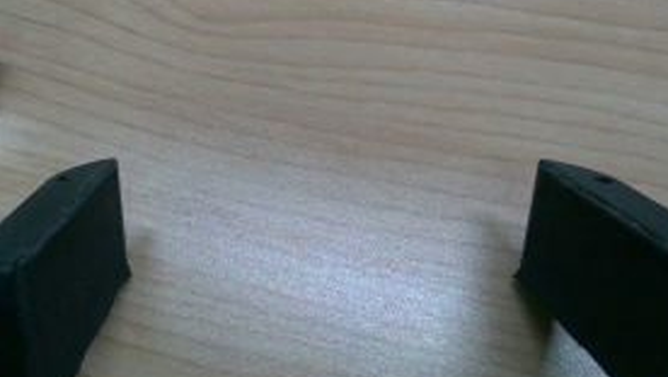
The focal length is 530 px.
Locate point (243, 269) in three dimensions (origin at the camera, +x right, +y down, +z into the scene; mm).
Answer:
(-18, 16, 103)

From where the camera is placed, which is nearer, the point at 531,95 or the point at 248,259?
the point at 248,259

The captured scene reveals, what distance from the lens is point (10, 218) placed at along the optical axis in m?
0.07

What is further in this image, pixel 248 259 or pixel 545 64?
pixel 545 64

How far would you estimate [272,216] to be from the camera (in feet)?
0.36

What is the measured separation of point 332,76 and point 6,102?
0.253 ft

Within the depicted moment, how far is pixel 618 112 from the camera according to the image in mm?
127

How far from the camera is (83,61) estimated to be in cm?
12.1

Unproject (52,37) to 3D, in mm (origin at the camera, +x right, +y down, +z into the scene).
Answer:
(-71, -38, 123)

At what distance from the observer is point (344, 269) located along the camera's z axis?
0.346 ft

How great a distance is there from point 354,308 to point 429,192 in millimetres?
30

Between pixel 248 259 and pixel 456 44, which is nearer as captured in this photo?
pixel 248 259

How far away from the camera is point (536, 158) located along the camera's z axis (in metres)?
0.12

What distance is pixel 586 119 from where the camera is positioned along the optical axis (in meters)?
0.13

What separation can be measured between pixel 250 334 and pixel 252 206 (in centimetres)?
2.6

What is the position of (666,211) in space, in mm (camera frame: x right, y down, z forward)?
(44, 3, 75)

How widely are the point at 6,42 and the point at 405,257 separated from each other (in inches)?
4.29

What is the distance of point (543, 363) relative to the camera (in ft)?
0.33

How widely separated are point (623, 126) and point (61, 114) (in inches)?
5.04

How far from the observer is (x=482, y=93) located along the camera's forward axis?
0.415 feet

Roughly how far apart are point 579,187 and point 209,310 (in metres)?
0.07
